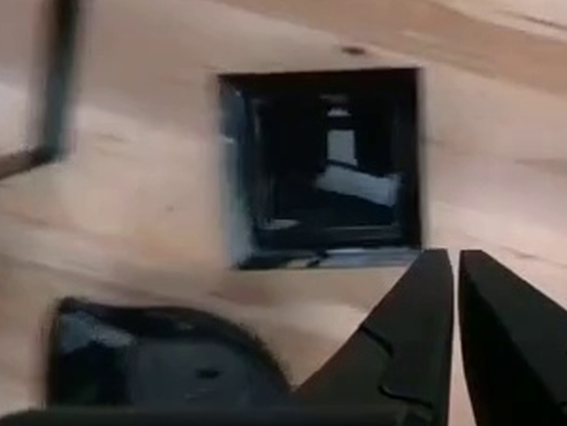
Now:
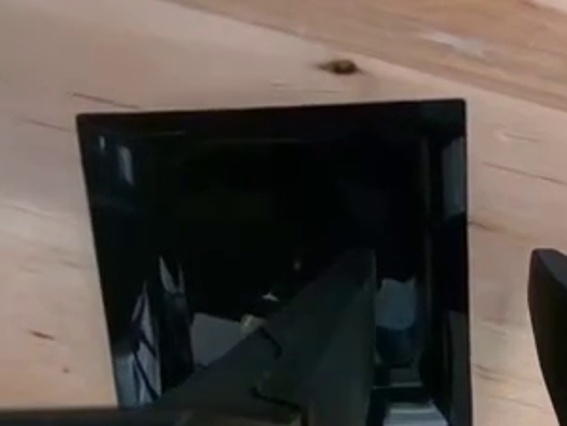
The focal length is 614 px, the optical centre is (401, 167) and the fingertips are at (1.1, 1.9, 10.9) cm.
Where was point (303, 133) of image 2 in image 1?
[332, 87]
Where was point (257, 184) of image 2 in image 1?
[306, 117]
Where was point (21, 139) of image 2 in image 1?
[168, 91]
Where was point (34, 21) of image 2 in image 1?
[180, 23]
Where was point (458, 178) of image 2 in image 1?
[419, 114]
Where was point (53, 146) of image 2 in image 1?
[185, 95]
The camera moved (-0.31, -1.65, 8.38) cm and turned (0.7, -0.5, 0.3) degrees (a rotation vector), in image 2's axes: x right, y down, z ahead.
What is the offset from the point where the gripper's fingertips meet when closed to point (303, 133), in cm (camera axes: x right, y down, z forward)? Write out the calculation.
Match in image 1: (332, 87)
Lens distortion: small
Corrected for the turn = (332, 87) rotated by (-0.7, 0.5, -0.3) degrees = (337, 95)
Parallax in y = 95 - 133 = -38 px
Pixels from centre = 95 - 167 = -72 px
Depth = (focal length * move down - pixels from centre * move ahead) / parallax = (614 * (-1.65) - (-72) * 8.38) / (-38) = (-1013.1 - (-603.36)) / (-38) = -409.74 / (-38) = 10.8 cm
Right of the camera = (x - centre x) * depth / focal length = (303 - 401) * 10.8 / 614 = -1.7 cm
Down from the camera = (y - centre y) * depth / focal length = (133 - 167) * 10.8 / 614 = -0.6 cm
From the fingertips = (right, down, depth) - fingertips = (-1.7, -0.6, 10.8) - (1.1, 1.9, 10.9) = (-2.8, -2.5, -0.1) cm
Between the fingers? no
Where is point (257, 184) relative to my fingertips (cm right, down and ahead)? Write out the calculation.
Match in image 1: (306, 117)
Lens distortion: small
Corrected for the turn = (306, 117) rotated by (-0.7, 0.5, -0.3) degrees = (311, 125)
Parallax in y = 125 - 184 = -59 px
Pixels from centre = 125 - 167 = -42 px
Depth = (focal length * move down - pixels from centre * move ahead) / parallax = (614 * (-1.65) - (-42) * 8.38) / (-59) = (-1013.1 - (-351.96)) / (-59) = -661.14 / (-59) = 11.2 cm
Right of the camera = (x - centre x) * depth / focal length = (257 - 401) * 11.2 / 614 = -2.6 cm
Down from the camera = (y - centre y) * depth / focal length = (184 - 167) * 11.2 / 614 = 0.3 cm
From the fingertips = (right, down, depth) - fingertips = (-2.6, 0.3, 11.2) - (1.1, 1.9, 10.9) = (-3.7, -1.6, 0.3) cm
Between the fingers? maybe
